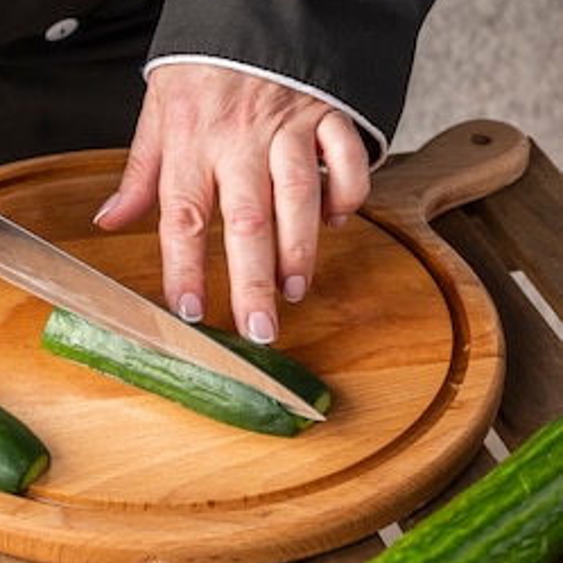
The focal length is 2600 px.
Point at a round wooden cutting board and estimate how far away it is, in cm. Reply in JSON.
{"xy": [179, 455], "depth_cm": 110.3}
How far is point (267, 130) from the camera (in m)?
1.184
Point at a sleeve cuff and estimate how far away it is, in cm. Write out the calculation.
Position in the image: (299, 87)
Endpoints: (154, 57), (387, 139)
Apparent size = sqrt((387 - 154)^2 + (139 - 57)^2) = 247 px
Real size: about 11.8 cm
Depth = focal length * real size / apparent size = 2600 * 11.8 / 247 = 124.2 cm
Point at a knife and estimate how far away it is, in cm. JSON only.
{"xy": [93, 295], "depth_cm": 113.1}
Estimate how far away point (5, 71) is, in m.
1.385
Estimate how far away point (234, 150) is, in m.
1.171
